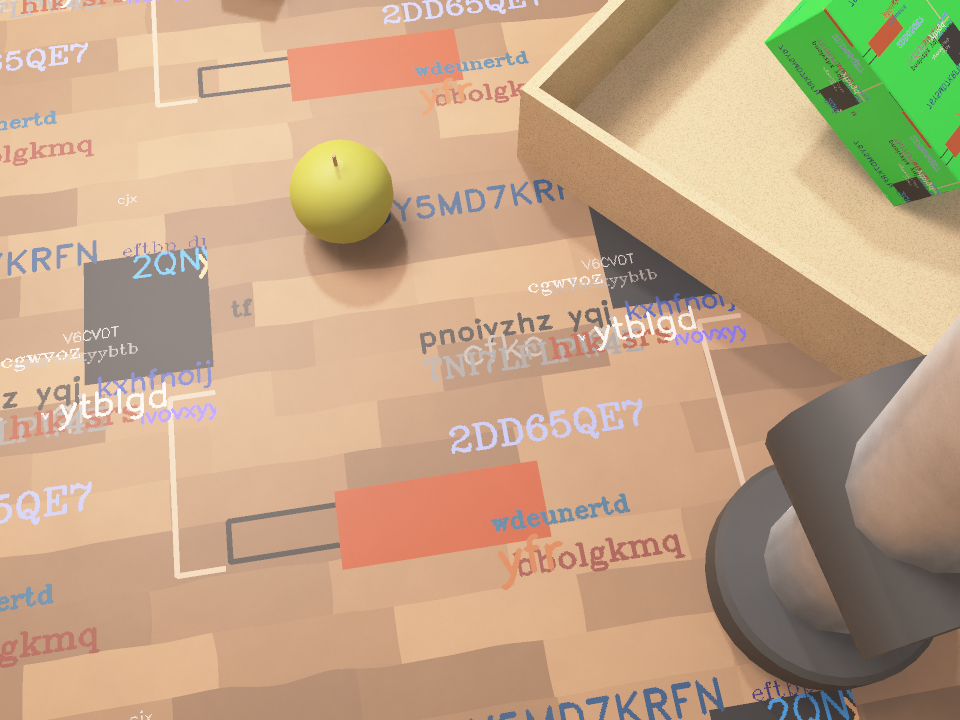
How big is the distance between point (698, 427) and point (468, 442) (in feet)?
0.48

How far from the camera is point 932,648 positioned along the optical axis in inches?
23.21

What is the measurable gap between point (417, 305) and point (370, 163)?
98mm

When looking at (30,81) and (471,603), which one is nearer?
(471,603)

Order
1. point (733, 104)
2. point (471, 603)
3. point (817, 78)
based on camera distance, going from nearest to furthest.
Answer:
point (471, 603) < point (817, 78) < point (733, 104)

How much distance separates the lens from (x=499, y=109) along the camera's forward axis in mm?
742

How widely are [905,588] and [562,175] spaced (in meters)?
0.38

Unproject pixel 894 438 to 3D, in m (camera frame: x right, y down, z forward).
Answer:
(0.149, 0.028, 0.366)

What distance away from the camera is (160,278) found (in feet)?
2.25

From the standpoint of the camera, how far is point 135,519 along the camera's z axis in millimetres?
619

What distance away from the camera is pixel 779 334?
66.9 cm

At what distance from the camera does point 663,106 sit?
740 mm

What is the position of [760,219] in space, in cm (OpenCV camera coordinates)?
(19.4, -9.7, 70.2)

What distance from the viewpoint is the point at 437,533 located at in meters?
0.62

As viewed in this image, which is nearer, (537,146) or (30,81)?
(537,146)

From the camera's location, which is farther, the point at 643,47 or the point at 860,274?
the point at 643,47

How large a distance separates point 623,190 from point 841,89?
155mm

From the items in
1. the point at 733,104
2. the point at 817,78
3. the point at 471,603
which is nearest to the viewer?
the point at 471,603

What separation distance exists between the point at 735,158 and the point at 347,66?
11.54 inches

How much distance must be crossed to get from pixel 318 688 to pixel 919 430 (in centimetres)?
37.7

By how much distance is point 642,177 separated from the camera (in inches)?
25.18

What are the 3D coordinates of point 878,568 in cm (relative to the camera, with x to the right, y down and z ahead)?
(16.7, 8.8, 42.6)

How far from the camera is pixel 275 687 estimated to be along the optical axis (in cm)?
58.0
